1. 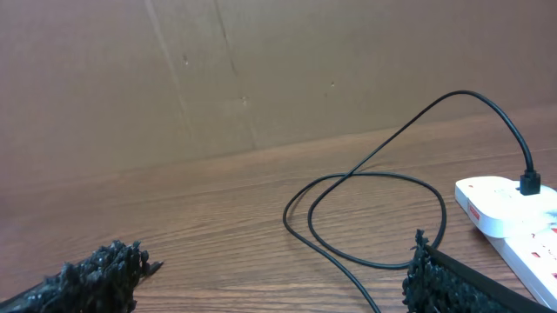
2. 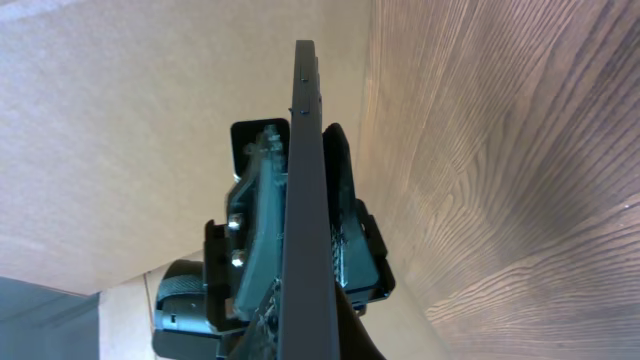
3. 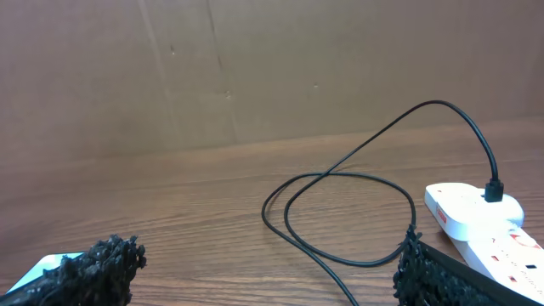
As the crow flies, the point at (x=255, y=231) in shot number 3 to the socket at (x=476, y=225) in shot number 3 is 0.248 metres.
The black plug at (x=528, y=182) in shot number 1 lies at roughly 0.255 metres from the camera.
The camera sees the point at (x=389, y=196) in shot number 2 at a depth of 0.715 metres.
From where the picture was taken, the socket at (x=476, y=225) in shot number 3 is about 0.264 metres away.
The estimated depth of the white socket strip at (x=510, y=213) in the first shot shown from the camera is 0.254 metres.
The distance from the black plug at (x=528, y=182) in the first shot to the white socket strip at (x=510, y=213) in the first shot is 0.033 metres.
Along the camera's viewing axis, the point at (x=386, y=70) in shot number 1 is 0.553 metres out.
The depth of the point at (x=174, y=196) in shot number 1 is 0.551 metres.
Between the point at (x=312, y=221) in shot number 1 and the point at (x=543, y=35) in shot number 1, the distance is 0.528 metres.
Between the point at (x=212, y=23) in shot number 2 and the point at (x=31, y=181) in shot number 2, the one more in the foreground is the point at (x=212, y=23) in shot number 2.
